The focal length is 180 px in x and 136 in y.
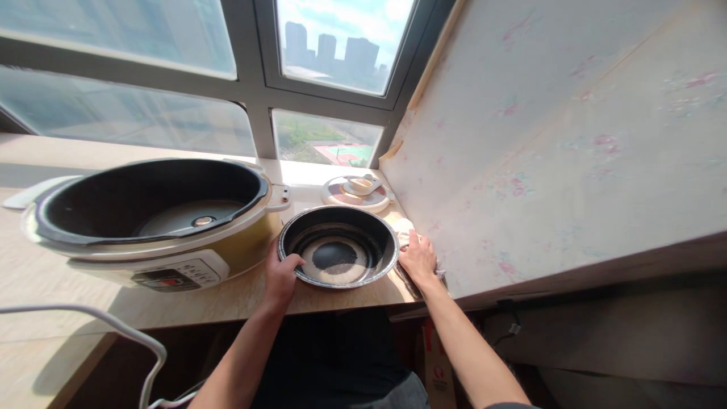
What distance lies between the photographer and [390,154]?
0.783m

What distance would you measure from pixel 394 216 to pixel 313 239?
0.974 ft

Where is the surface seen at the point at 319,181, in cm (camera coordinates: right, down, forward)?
(-17.0, -13.1, 74.1)

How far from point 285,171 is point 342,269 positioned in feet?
1.955

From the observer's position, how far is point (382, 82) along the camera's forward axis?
0.637 metres

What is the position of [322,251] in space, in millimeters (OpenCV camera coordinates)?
(-97, 155, 450)

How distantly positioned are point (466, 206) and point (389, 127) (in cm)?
56.9

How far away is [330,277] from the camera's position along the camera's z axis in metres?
0.397

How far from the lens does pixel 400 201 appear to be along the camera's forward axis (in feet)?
2.257

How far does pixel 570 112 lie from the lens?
0.242 m

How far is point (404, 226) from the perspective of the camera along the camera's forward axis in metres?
0.519

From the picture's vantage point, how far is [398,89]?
0.633m

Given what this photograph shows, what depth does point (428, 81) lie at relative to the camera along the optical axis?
1.735ft

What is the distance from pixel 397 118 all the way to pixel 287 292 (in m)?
0.822

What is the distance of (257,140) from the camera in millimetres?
734

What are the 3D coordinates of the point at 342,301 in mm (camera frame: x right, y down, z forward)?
(-38, 267, 368)
